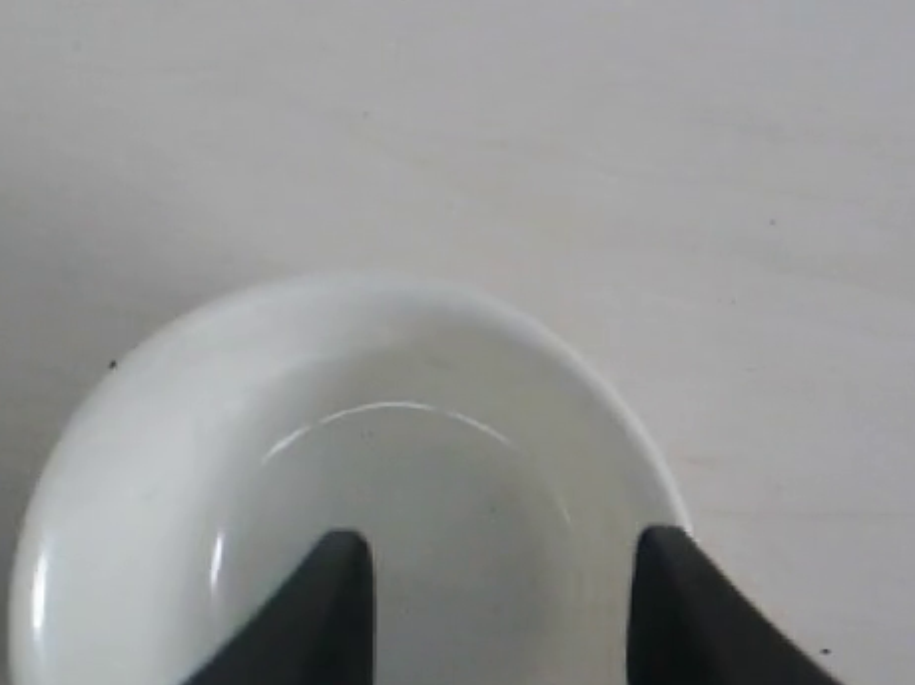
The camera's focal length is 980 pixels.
<question>Gripper needs to go left or right to reach the white bowl seen at (389, 369)?
A. right B. left</question>
<answer>B. left</answer>
<question>How much more must the gripper move forward for its fingers to be level with the white bowl seen at (389, 369)?
A. 44 mm B. 170 mm C. 87 mm</question>
<answer>C. 87 mm</answer>
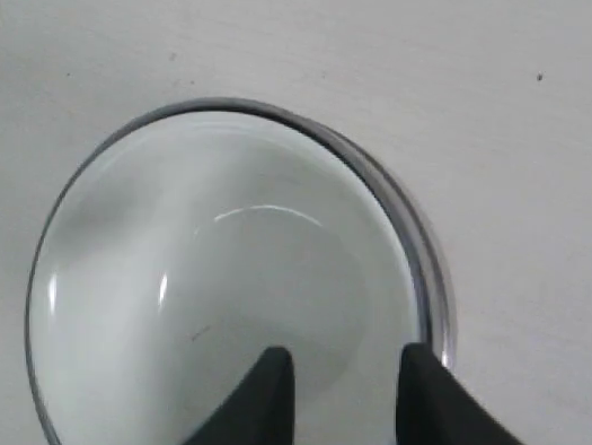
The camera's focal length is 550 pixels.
<question>Gripper needs to go left or right to reach the white bowl seen at (212, 307)?
A. right B. left</question>
<answer>B. left</answer>
<question>How much more must the gripper move forward for its fingers to be level with the white bowl seen at (212, 307)?
A. 558 mm B. 99 mm C. 177 mm D. 314 mm</question>
<answer>B. 99 mm</answer>
